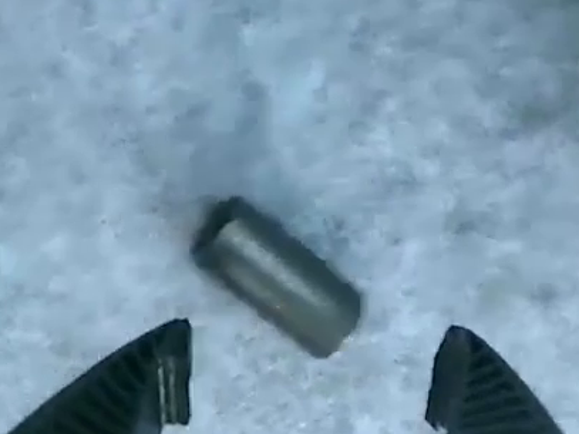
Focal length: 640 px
1. depth check: the point at (x=337, y=429) vs the point at (x=216, y=66), which is farther
the point at (x=337, y=429)
2. depth check: the point at (x=356, y=271) vs the point at (x=315, y=19), which is farther
the point at (x=356, y=271)
3. Check whether the distance from the camera to the point at (x=458, y=231) is below 100 millimetres.
no
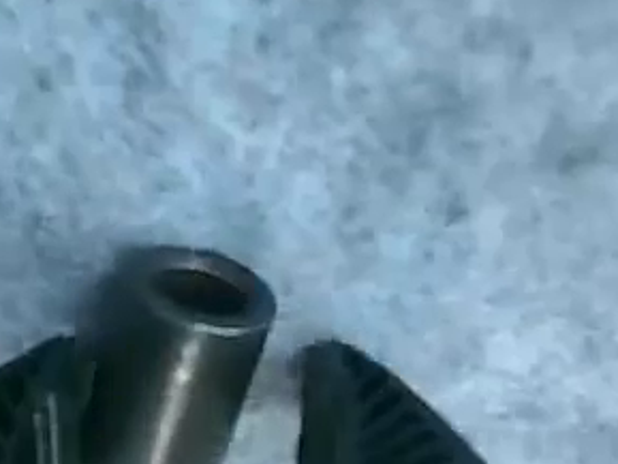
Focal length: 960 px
4. Check whether the distance from the camera to the point at (x=253, y=5) is below 70 millimetres.
no
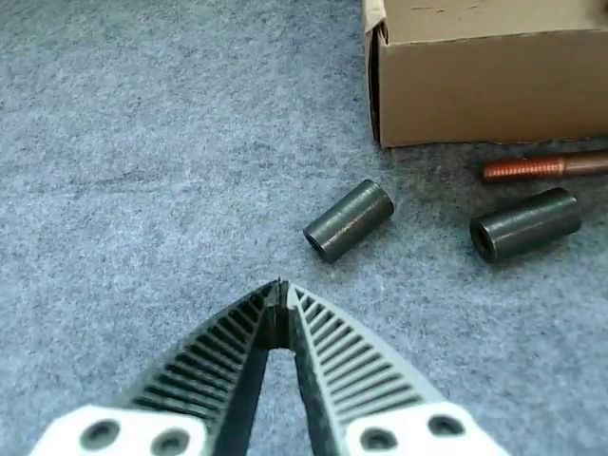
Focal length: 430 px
5. Check whether the distance from the camera to the point at (x=324, y=322) is below 65 millimetres.
no
